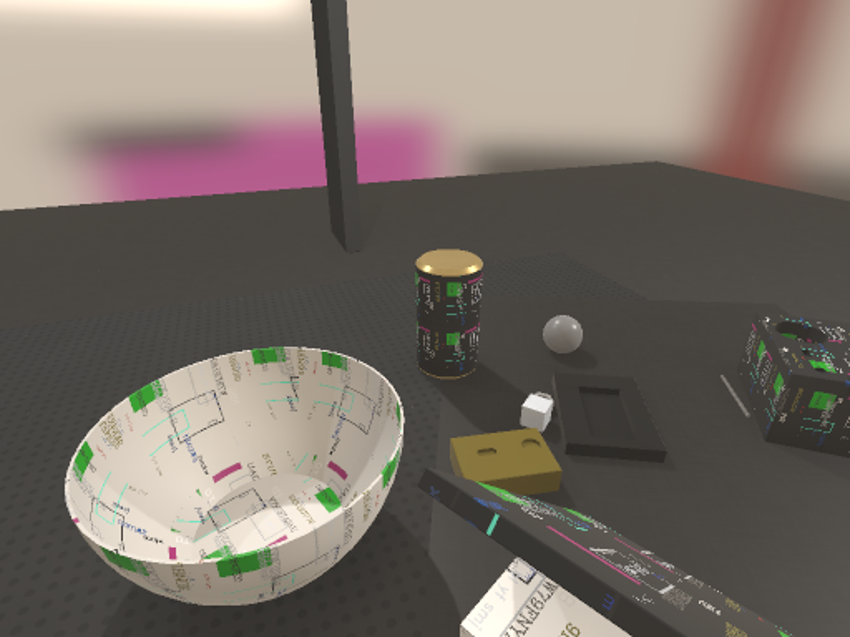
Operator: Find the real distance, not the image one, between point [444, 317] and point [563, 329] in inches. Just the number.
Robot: 5.7
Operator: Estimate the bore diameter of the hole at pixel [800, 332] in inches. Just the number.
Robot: 1.6
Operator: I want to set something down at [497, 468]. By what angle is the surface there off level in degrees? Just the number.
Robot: 0
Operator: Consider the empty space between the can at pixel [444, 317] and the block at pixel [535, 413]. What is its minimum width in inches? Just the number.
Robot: 3.1
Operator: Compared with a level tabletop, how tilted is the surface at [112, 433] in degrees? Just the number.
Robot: 83
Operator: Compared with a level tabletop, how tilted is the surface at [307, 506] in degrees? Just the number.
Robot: 0
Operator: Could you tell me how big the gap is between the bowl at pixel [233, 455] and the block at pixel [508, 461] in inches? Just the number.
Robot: 2.4
